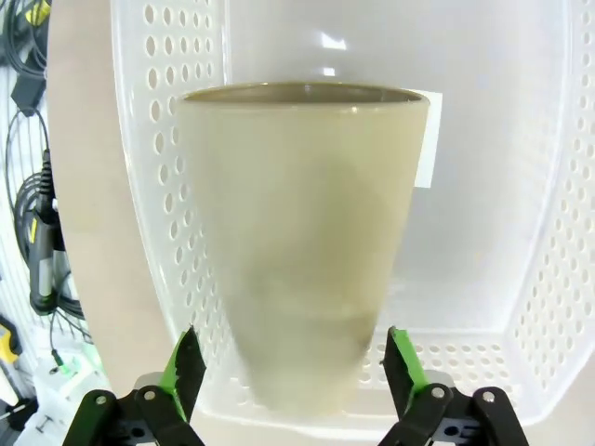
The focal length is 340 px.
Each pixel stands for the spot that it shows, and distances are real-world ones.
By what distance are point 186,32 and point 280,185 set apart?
10.0 centimetres

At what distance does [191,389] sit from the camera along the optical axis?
0.11 m

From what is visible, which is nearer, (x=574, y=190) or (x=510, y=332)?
(x=574, y=190)

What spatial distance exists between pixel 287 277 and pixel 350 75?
0.12m

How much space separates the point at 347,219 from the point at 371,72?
0.371 ft

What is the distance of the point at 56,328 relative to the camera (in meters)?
0.47

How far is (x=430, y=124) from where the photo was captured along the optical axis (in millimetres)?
171

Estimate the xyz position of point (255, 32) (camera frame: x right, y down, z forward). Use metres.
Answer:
(-0.025, -0.115, 0.165)

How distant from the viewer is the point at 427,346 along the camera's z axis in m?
0.21

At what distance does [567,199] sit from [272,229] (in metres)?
0.18

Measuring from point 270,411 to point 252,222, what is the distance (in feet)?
0.39

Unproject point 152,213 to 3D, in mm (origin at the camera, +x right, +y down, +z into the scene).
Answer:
(-59, -9, 127)

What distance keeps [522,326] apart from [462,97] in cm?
15.8

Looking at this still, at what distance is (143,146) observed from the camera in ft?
0.38

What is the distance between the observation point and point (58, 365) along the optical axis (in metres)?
0.44

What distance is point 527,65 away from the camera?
0.15 metres

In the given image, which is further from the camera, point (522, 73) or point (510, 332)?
point (510, 332)

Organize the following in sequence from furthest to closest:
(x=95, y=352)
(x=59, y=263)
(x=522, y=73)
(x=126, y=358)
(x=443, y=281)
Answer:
1. (x=95, y=352)
2. (x=59, y=263)
3. (x=126, y=358)
4. (x=443, y=281)
5. (x=522, y=73)

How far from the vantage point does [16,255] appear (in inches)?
17.37

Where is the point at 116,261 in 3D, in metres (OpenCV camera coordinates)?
(-0.139, 0.020, 0.231)

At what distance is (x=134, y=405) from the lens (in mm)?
85

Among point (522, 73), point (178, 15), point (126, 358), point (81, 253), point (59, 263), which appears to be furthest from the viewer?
point (59, 263)
